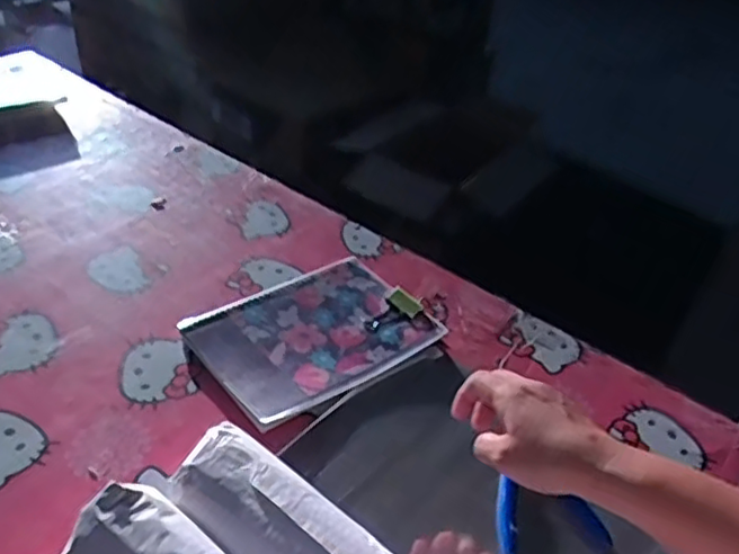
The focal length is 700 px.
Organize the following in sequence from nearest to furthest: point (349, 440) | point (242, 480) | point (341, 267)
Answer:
point (242, 480) → point (349, 440) → point (341, 267)

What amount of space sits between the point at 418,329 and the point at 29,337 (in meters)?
0.38

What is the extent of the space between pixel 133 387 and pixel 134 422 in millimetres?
42

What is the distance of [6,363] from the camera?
0.65m

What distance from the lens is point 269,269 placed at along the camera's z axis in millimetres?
789

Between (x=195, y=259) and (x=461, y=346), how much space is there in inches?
12.41

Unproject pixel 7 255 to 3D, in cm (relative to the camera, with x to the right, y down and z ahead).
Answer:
(-39.4, -2.4, 76.5)

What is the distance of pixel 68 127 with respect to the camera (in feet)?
3.31

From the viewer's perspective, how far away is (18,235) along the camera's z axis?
2.614 feet

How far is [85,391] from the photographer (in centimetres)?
62.5

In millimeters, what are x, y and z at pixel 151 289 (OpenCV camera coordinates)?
(-231, 14, 745)

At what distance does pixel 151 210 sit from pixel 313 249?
211 millimetres

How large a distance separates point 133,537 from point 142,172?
59.5 centimetres

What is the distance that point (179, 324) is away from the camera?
0.69 metres

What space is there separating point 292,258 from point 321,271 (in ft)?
0.17

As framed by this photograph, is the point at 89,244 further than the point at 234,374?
Yes

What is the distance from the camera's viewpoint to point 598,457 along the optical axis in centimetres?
42.4

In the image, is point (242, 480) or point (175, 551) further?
point (242, 480)

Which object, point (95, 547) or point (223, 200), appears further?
point (223, 200)

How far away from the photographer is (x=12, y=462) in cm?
55.8

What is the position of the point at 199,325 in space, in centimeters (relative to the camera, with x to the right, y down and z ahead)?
(-16.7, 4.8, 69.3)

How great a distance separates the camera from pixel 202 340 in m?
0.68

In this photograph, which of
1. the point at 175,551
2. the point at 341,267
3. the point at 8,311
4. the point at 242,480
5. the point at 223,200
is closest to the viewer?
the point at 175,551
